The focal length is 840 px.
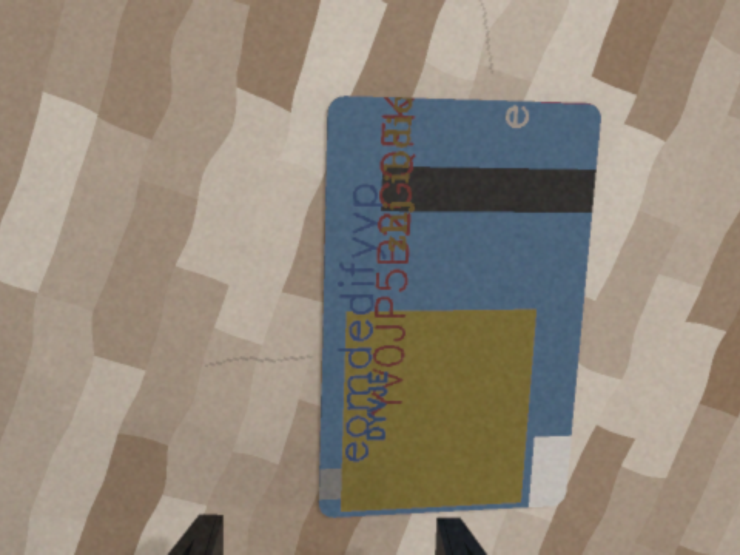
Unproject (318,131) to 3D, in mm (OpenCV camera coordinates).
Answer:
(-10, -27, 157)

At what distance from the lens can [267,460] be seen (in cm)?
17.1

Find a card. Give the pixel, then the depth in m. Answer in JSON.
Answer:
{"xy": [452, 301], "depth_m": 0.169}

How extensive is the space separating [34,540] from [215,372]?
4.9 cm

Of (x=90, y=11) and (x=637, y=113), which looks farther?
(x=637, y=113)

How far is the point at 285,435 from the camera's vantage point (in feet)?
0.558

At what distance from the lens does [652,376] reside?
182mm

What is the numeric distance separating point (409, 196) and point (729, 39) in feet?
0.233

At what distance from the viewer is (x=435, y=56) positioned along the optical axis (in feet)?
0.518

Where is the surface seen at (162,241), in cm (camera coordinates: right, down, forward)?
(-3.9, -0.7, 15.7)

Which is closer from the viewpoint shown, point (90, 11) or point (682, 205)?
point (90, 11)

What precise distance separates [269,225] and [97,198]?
0.032 meters

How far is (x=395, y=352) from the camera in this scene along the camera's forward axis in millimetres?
169

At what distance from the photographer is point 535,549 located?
186mm

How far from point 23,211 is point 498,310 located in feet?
0.305

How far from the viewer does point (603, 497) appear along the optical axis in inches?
7.33

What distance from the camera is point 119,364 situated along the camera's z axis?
16.1cm
